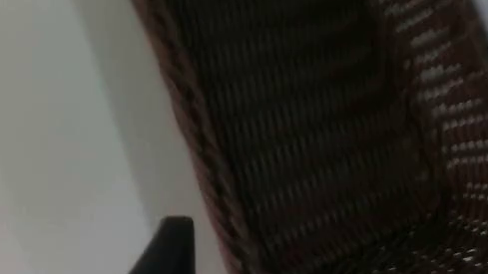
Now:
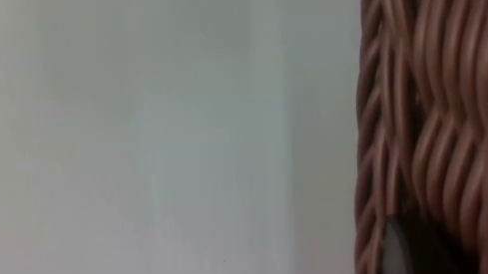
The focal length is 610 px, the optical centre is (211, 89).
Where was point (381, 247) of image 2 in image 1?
on the gripper
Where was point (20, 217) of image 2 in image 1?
out of view
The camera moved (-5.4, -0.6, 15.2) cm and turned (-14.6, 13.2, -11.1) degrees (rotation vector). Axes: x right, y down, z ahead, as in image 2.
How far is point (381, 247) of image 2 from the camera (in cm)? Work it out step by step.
Match in image 1: it moves with the camera, so can't triangulate
Depth by eye ≈ 12.7 cm
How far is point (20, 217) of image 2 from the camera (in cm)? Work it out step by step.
Match in image 1: out of view, so can't triangulate
Depth by eye ≈ 19.0 cm
